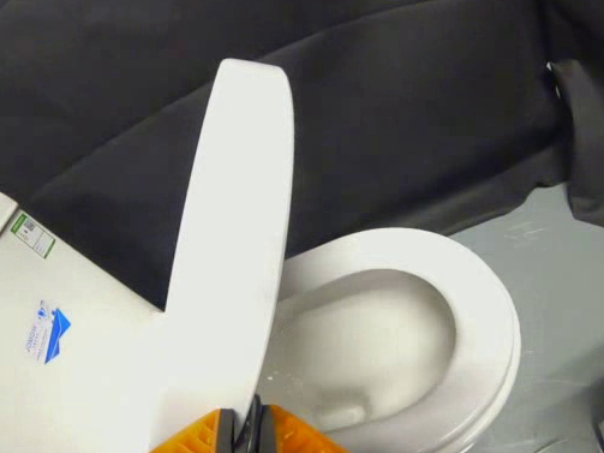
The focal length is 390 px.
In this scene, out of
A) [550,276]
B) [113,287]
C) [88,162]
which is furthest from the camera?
[550,276]

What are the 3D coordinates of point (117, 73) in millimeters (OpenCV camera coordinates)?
(-301, -309, 574)

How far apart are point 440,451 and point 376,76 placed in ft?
2.234

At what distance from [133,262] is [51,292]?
0.428 m

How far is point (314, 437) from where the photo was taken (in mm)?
105

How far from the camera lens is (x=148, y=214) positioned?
763 mm

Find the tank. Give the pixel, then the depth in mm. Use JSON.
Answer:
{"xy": [10, 339], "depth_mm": 318}

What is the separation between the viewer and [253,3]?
0.557 m

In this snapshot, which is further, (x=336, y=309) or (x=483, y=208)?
(x=483, y=208)

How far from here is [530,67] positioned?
727 millimetres

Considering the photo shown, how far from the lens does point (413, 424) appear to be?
30.8 cm

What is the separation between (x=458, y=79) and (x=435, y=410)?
70.7 cm

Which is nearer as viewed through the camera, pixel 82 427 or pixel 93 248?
pixel 82 427

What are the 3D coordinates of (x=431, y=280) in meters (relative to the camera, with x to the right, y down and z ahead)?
(0.145, 0.065, 0.415)

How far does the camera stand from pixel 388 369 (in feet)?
1.722

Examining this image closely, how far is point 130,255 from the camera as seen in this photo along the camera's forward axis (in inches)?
32.15

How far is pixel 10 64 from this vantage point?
19.53 inches

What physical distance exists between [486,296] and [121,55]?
0.662 m

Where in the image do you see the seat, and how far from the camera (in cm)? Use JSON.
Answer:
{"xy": [484, 339], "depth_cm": 33.4}
